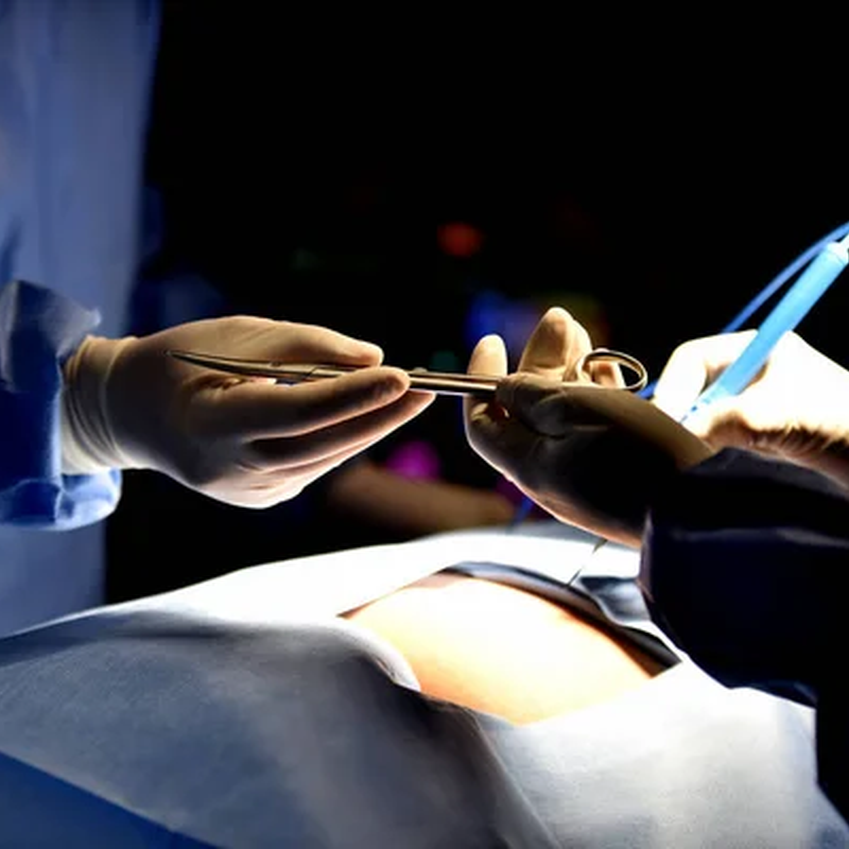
The surface at <9, 701> and the surgical scissors @ <414, 378>: distance?
Options: 21.0cm | 5.3cm | 10.6cm
Answer: 21.0cm
Report the depth value at the surgical scissors.
Options: 92.1cm | 51.3cm
Answer: 51.3cm
Need the closer of the surface at <563, 145> and the surface at <9, 701> to the camera.
Options: the surface at <9, 701> | the surface at <563, 145>
Answer: the surface at <9, 701>
Depth reading at the surface at <796, 3>?
Options: 75.0cm | 34.8cm
Answer: 75.0cm
distance camera the surface at <780, 410>
Options: 60.2cm | 34.7cm
Answer: 60.2cm
